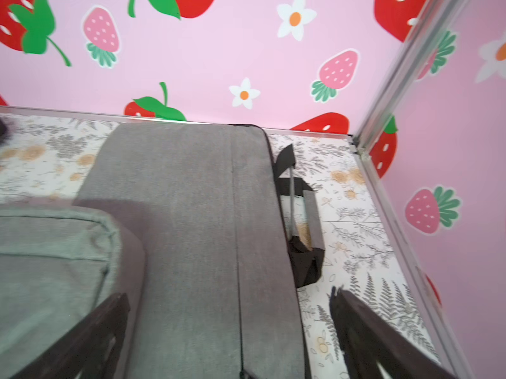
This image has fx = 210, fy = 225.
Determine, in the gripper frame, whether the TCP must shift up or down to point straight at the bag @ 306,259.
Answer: down
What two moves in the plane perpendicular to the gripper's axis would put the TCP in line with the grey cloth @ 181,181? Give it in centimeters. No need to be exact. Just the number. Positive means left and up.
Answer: [+7, -5]
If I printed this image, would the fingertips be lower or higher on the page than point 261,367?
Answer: higher
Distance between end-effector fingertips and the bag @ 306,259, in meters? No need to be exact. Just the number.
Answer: 0.21
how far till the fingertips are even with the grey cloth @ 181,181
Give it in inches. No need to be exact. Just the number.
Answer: 9
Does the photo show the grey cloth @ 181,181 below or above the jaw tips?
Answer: above
